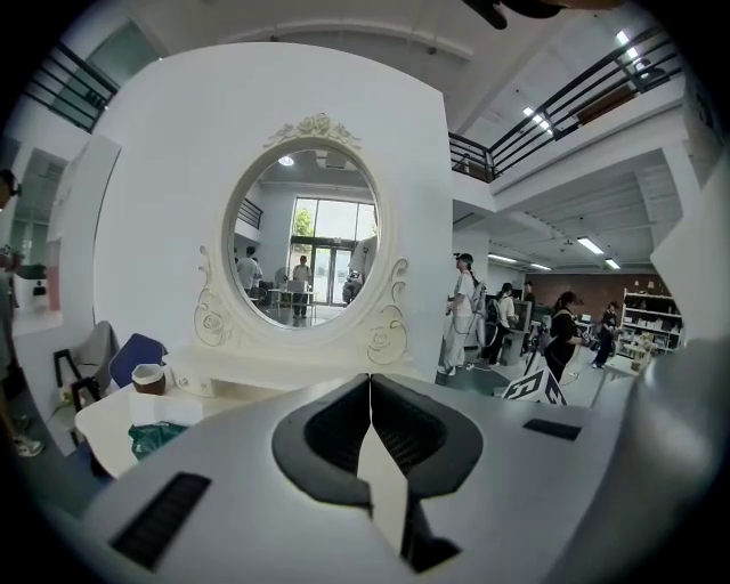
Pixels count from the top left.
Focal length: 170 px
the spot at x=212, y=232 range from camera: 382 millimeters
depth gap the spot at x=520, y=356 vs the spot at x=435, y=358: 2231 millimeters
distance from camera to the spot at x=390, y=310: 460 millimeters
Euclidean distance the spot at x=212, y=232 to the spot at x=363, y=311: 492 millimeters
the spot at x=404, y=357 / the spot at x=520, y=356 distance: 4027 millimeters
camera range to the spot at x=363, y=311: 447 millimeters
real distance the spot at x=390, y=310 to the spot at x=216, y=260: 513 millimeters
